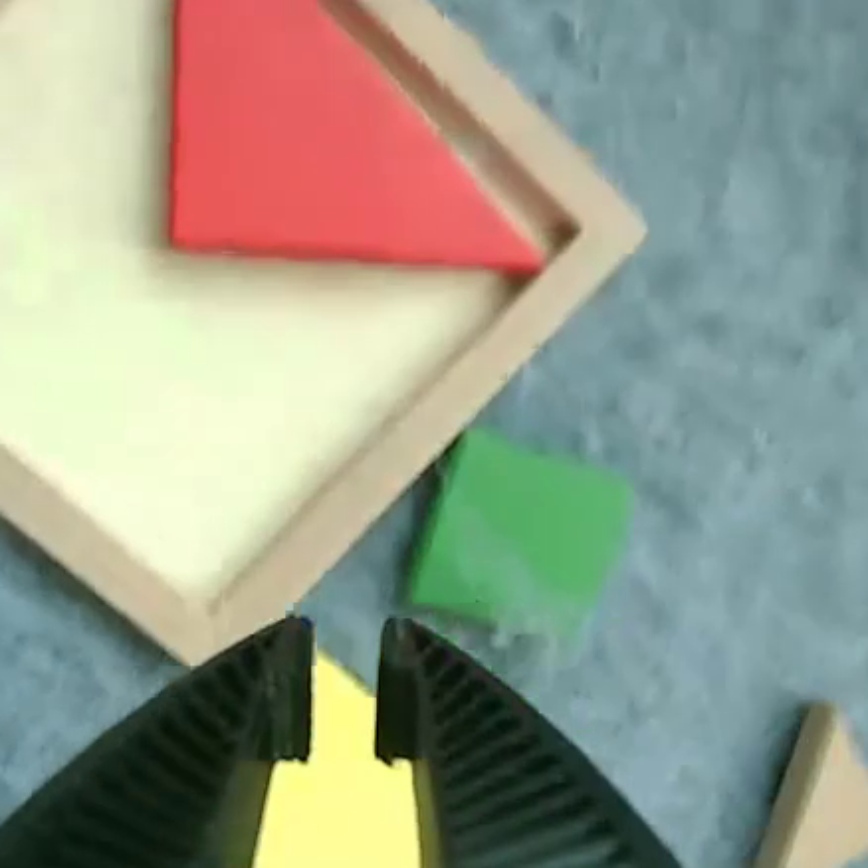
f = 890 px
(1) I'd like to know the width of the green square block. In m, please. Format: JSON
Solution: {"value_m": 0.036}
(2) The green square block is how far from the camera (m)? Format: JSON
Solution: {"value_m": 0.168}
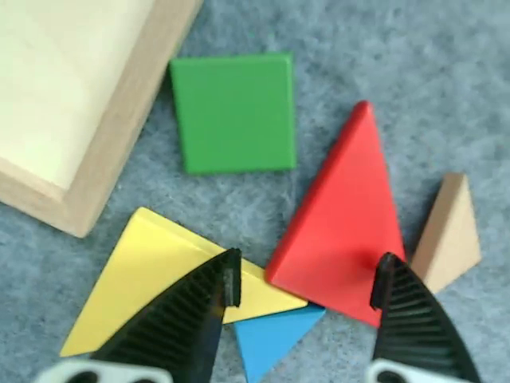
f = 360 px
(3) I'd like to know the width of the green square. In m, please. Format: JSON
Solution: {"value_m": 0.035}
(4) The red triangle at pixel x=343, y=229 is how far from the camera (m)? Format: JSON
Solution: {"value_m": 0.119}
